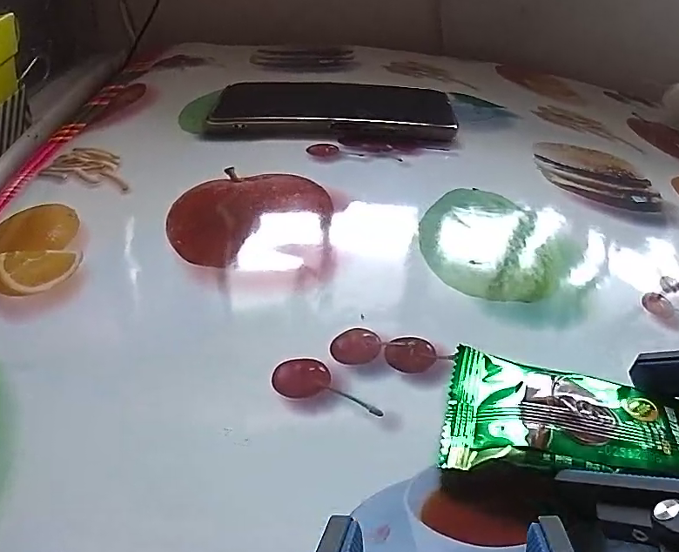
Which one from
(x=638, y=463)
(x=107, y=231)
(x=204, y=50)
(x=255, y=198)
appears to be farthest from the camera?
(x=204, y=50)

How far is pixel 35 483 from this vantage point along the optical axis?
0.492 feet

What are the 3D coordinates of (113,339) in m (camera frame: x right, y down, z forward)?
(-0.090, 0.021, 0.197)

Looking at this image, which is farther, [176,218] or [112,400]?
[176,218]

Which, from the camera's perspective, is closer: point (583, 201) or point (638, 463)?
point (638, 463)

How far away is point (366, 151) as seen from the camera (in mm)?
317

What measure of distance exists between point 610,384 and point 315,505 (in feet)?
0.366

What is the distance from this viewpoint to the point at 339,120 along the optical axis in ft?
1.097

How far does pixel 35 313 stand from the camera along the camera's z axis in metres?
0.208

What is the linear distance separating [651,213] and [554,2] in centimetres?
30.9

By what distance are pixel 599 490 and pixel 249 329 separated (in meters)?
0.137

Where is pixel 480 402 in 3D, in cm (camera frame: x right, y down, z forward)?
(4.7, 4.2, 17.0)

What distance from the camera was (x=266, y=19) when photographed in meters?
0.494

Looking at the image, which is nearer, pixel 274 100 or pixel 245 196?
pixel 245 196

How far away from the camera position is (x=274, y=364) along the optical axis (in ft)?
0.626

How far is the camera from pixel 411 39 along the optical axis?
0.512 meters

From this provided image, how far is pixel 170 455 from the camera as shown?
0.528 feet

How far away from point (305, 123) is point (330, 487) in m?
0.242

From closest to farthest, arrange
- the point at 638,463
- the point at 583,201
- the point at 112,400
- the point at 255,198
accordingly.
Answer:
the point at 638,463
the point at 112,400
the point at 255,198
the point at 583,201

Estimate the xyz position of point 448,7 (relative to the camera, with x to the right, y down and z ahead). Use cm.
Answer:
(9.5, -28.0, 49.3)

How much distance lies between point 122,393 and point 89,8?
1.532ft

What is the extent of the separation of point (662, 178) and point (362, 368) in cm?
29.1

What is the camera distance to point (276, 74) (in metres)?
0.417
